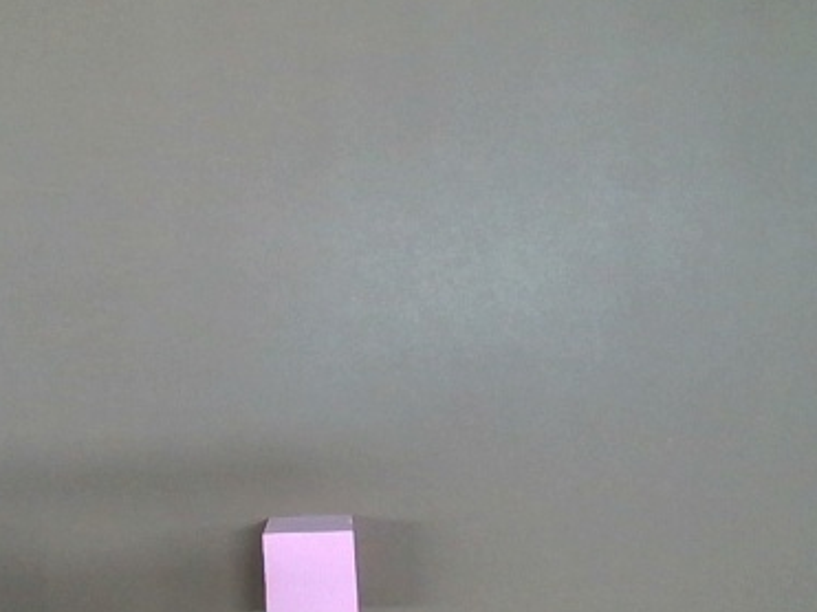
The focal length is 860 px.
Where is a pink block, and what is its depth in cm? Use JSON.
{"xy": [309, 551], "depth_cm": 55.5}
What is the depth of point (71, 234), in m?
0.609
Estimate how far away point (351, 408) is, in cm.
60.8
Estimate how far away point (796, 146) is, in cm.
57.6
